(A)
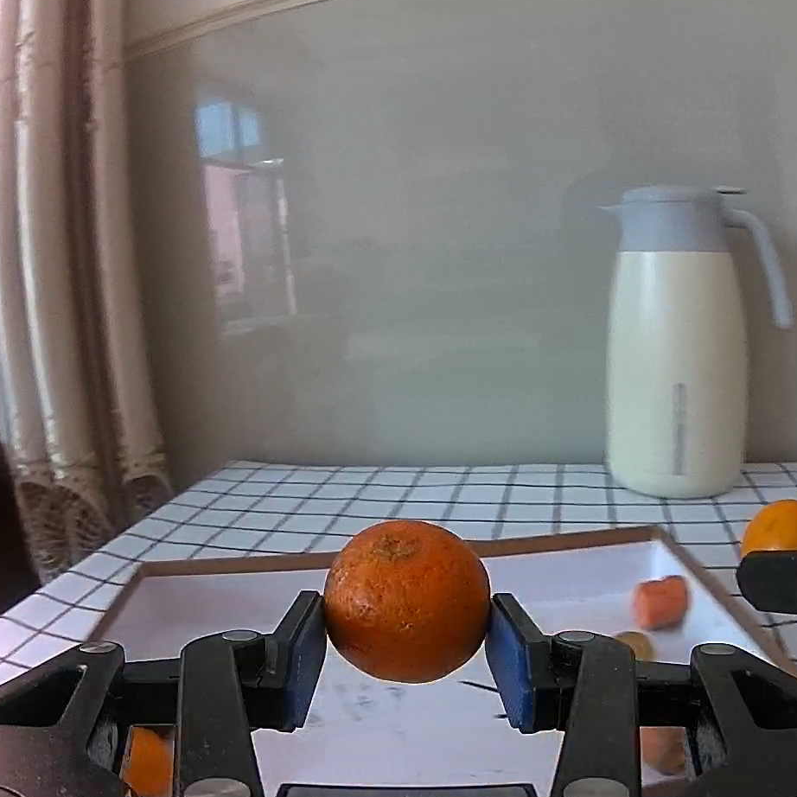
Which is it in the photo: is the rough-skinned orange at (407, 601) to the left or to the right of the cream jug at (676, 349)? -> Left
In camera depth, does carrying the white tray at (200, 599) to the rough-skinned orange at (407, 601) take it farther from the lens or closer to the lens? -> Closer
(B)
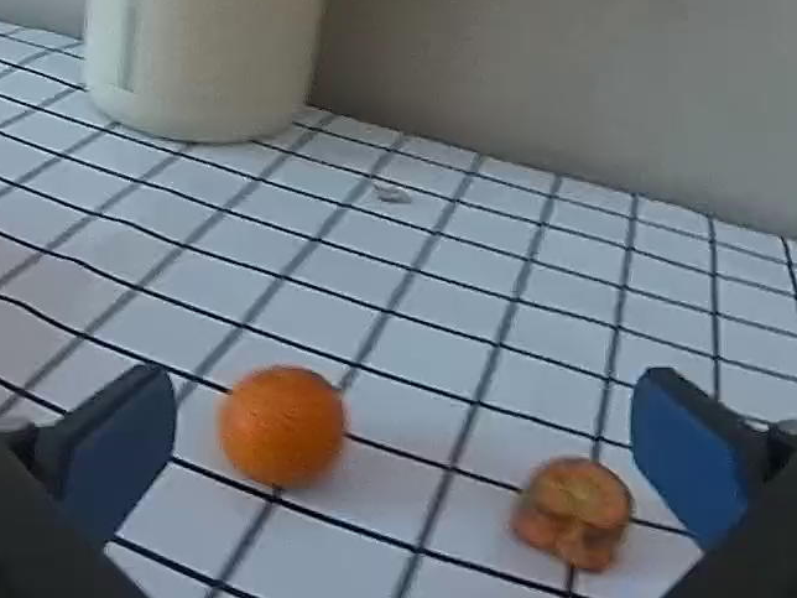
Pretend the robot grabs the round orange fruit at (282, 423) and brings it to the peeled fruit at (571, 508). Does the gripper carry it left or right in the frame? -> Right
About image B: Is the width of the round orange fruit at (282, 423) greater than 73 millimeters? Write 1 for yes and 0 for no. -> 0
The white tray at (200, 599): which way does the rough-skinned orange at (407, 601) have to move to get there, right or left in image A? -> Left
